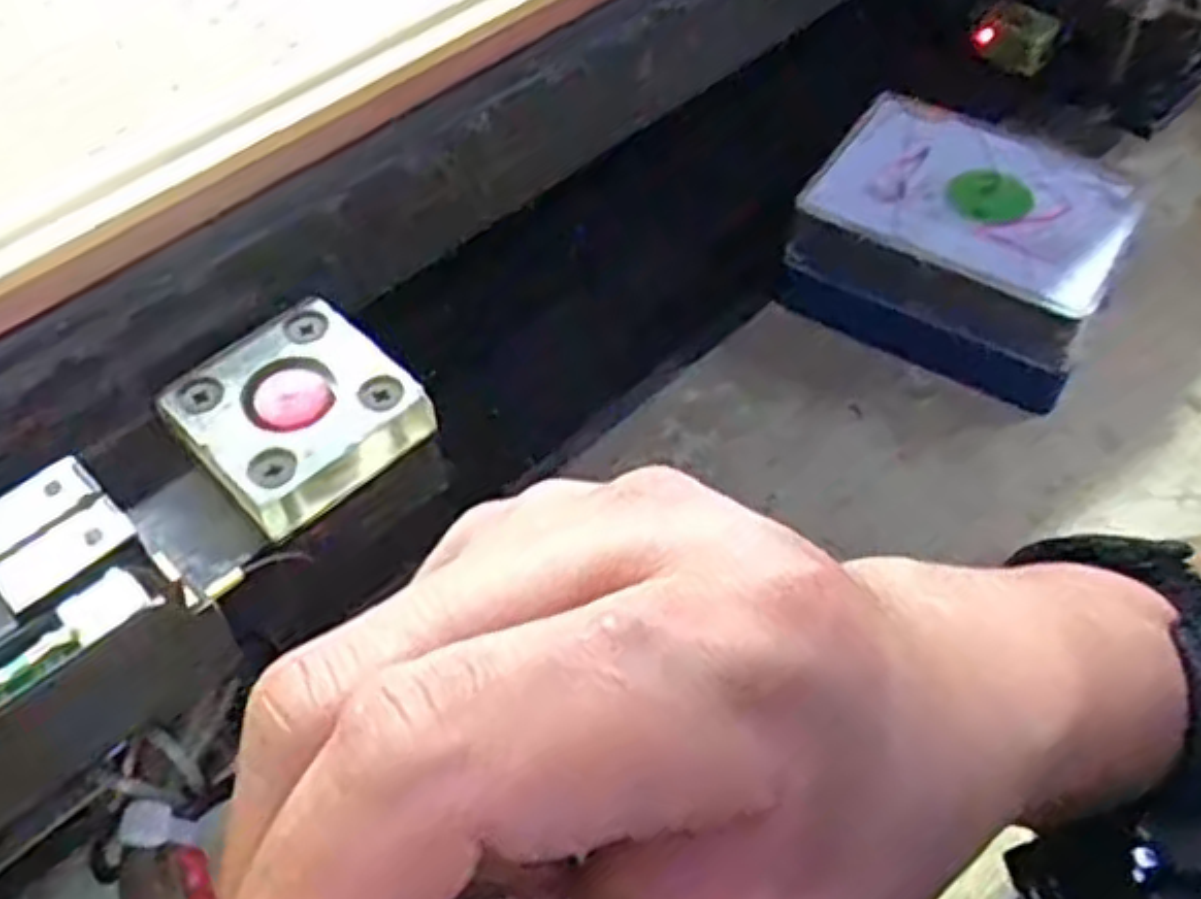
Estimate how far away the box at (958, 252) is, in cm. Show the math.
Edge pixels: (810, 177), (1102, 300)
True size ≈ 11.6 cm
Size in pixels = sqrt((1102 - 810)^2 + (300 - 177)^2) = 317 px
Focal length ≈ 1170 px
Distance = focal length * true size / size in pixels = 1170 * 11.6 / 317 = 42.8 cm
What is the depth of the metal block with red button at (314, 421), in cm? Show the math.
Edge pixels: (211, 476), (384, 351)
True size ≈ 4.4 cm
Size in pixels = sqrt((384 - 211)^2 + (476 - 351)^2) = 213 px
Distance = focal length * true size / size in pixels = 1170 * 4.4 / 213 = 24.2 cm
